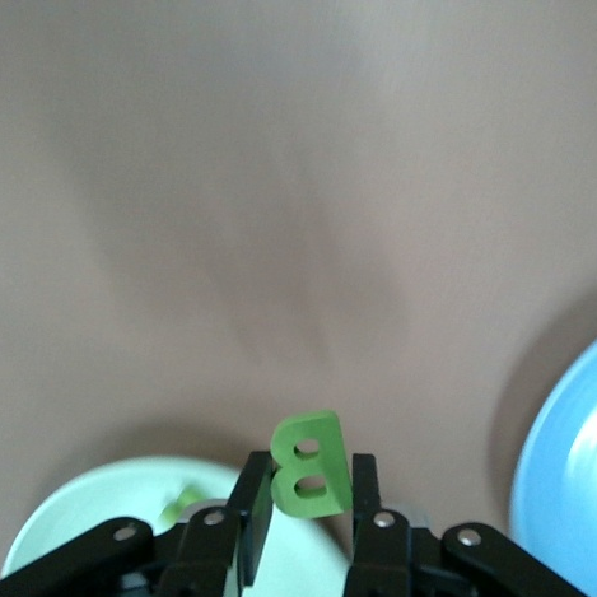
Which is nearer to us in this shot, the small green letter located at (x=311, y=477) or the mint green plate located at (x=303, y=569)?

The small green letter.

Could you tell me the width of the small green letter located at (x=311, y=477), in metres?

0.021m.

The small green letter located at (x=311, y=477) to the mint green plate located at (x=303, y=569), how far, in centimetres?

11.9cm.

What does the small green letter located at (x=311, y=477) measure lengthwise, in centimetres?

3.2cm.

